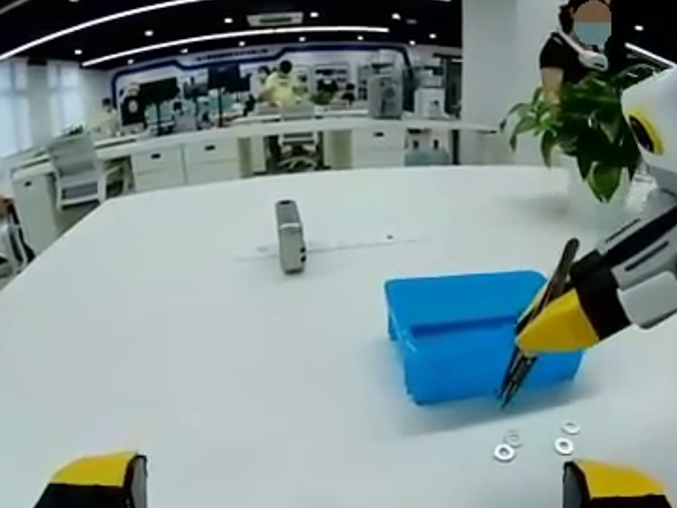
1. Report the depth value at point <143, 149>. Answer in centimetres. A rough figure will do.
228 cm
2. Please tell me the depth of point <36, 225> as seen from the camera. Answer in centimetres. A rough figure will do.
222 cm
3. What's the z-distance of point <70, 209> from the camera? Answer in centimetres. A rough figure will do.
224 cm
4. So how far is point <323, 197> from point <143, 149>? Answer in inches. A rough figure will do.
78 in
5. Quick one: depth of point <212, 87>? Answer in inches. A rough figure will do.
179 in
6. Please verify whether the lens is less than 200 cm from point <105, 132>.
no
